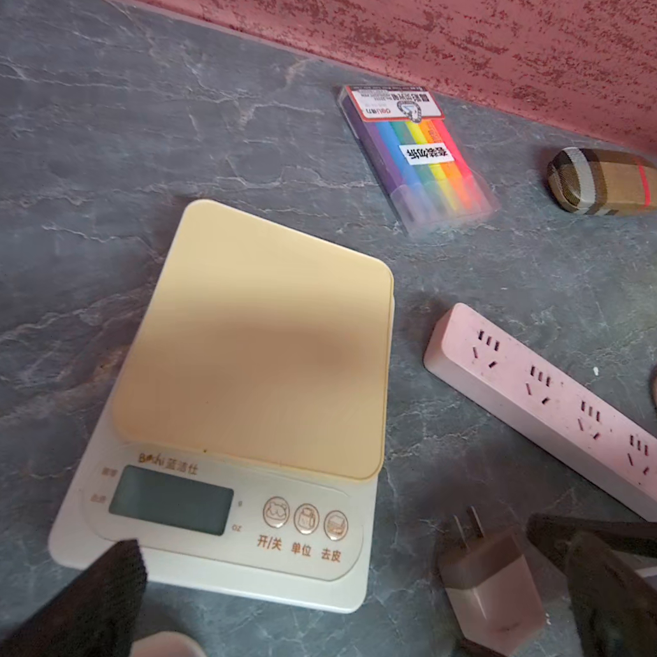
Operator: In this image, would the power strip be right or left of the yellow-topped scale at <250, 346>?
Robot: right
Operator: Will moving the gripper forward by 200 mm undershoot the yellow-topped scale at <250, 346> at the fingertips? Write 1 for yes and 0 for no.
Robot: 0
